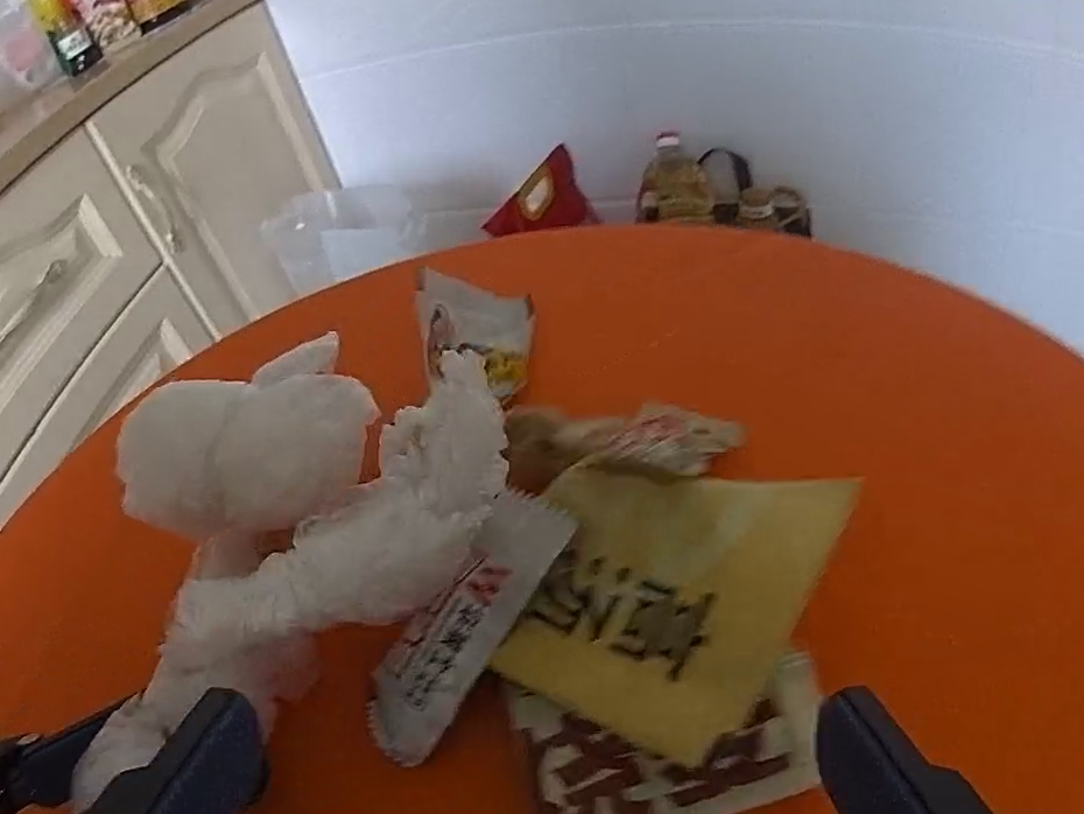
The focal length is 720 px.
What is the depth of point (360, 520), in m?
0.163
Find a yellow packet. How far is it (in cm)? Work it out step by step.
Location: (655, 627)
Opposite edges: (593, 719), (709, 478)
Span in the image = √((709 - 593)² + (719 - 478)²) = 267 px
True span ≈ 6.4 cm
Distance from the camera = focal length · true span / span in the image = 720 · 6.4 / 267 = 17.3 cm
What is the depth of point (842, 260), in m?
0.265
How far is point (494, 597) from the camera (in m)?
0.177
